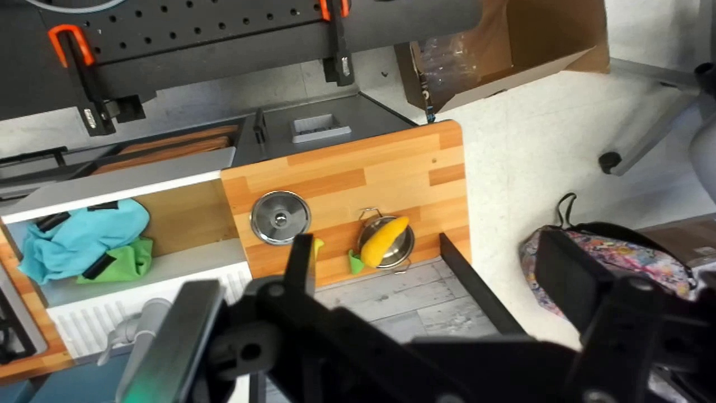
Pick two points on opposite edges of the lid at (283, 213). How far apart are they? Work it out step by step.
Actual size: about 9.2 cm
Edges: (256, 235), (302, 199)
Apparent size = sqrt((302 - 256)^2 + (235 - 199)^2) = 58 px
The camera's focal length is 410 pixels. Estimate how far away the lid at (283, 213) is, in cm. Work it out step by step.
Depth = focal length * actual size / apparent size = 410 * 9.2 / 58 = 65.0 cm
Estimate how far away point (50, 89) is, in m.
0.411
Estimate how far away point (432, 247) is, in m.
0.723
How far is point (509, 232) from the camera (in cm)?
139.1
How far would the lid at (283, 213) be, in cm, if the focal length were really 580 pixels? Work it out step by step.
Depth = focal length * actual size / apparent size = 580 * 9.2 / 58 = 92.0 cm
